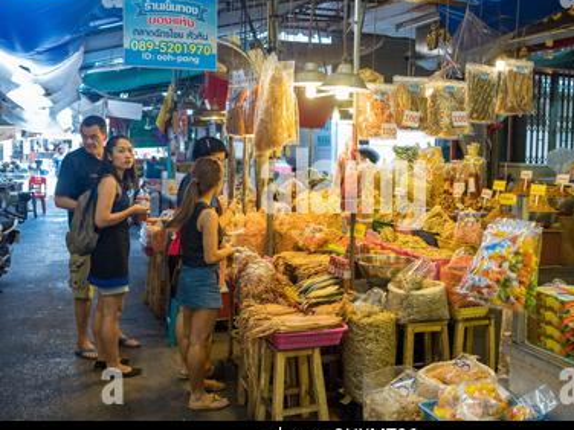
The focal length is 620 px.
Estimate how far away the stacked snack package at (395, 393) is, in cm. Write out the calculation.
Endpoints: (362, 398), (422, 398)
Real size ≈ 28.7 cm
Apparent size = 422 − 362 = 60 px
Depth = focal length × real size / apparent size = 620 × 28.7 / 60 = 296.6 cm
